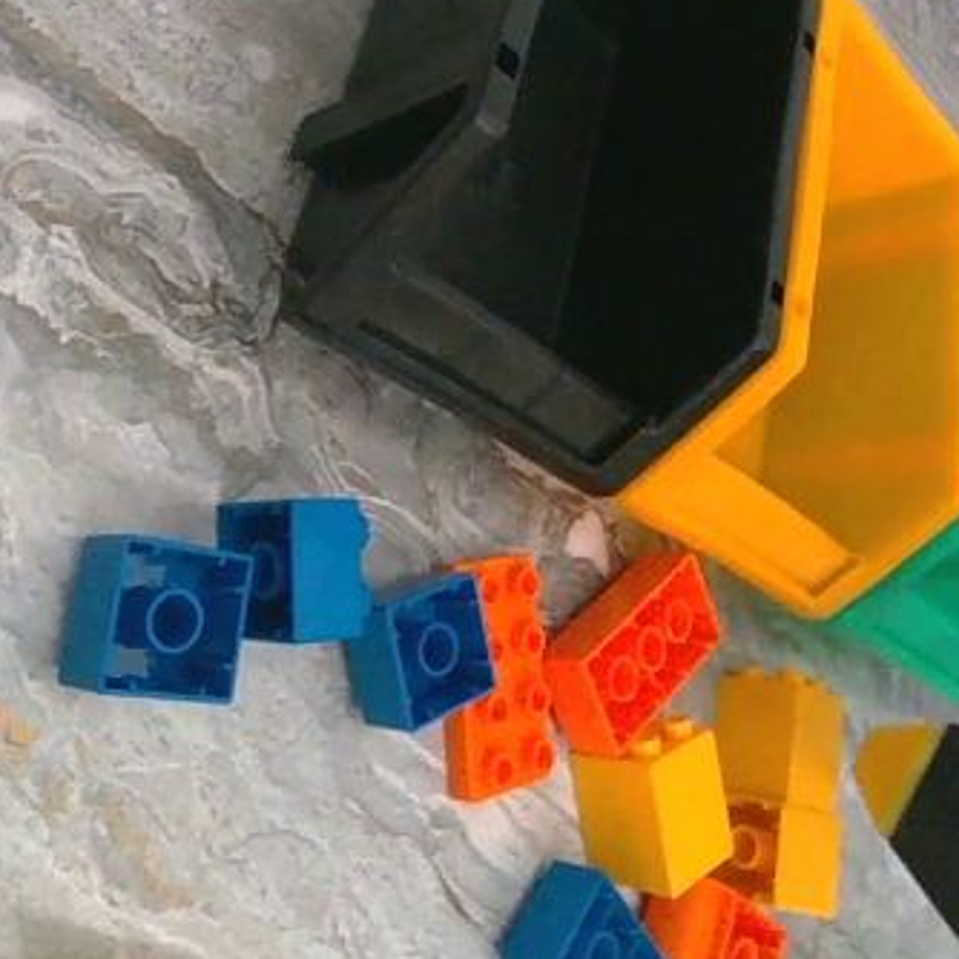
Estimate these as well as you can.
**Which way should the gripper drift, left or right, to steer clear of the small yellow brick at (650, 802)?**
left

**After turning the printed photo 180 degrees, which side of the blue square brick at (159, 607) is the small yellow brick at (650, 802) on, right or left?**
left

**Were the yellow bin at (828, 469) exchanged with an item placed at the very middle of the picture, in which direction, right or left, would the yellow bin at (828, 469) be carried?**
left

